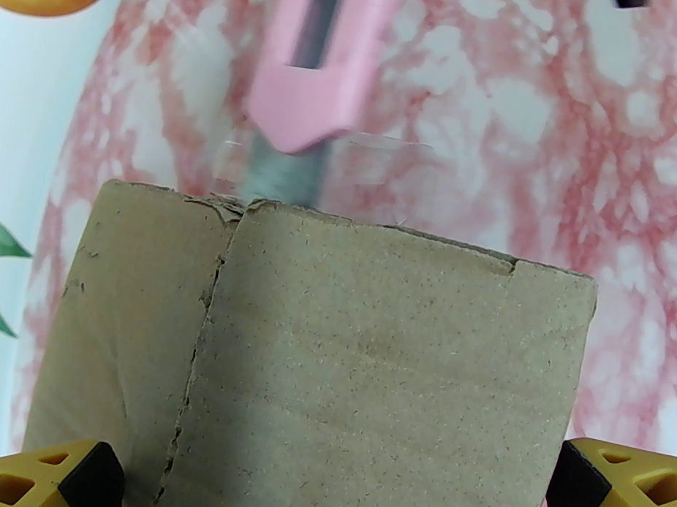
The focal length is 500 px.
offset from gripper axis to the pink utility knife at (329, 76) (mm; positive means right and down): 6, -68
the pink utility knife at (329, 76) offset from the fingertips along pointing direction (mm): 31
closer to TCP (the small cardboard box at (352, 368)/the blade at (286, 177)): small cardboard box
